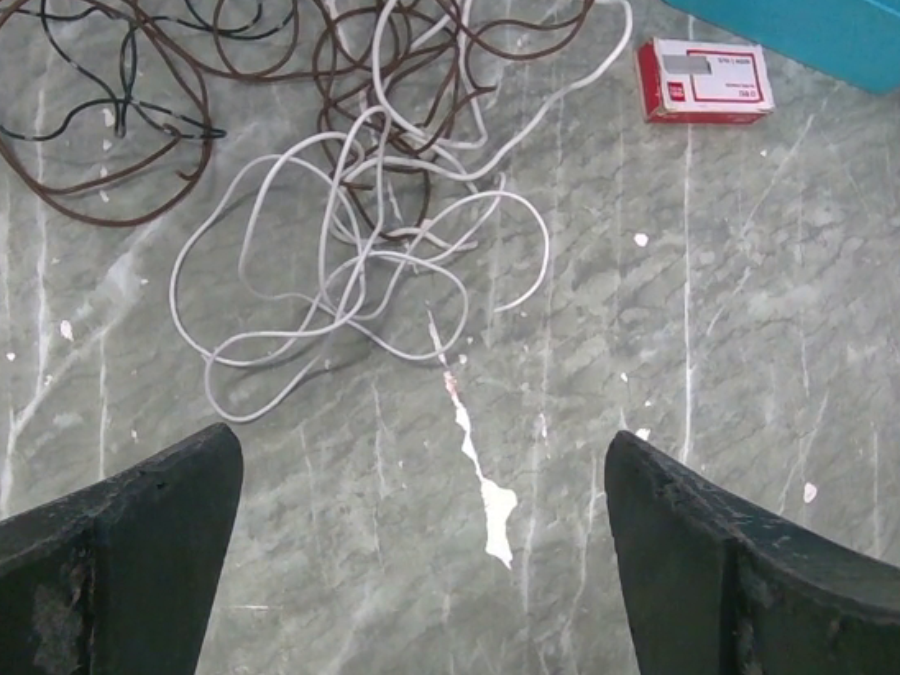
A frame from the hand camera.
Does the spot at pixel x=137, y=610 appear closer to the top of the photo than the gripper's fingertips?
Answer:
No.
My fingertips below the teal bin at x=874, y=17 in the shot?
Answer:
Yes.
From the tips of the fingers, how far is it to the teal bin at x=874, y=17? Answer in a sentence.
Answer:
Right now, the teal bin is 354 millimetres from the gripper tips.
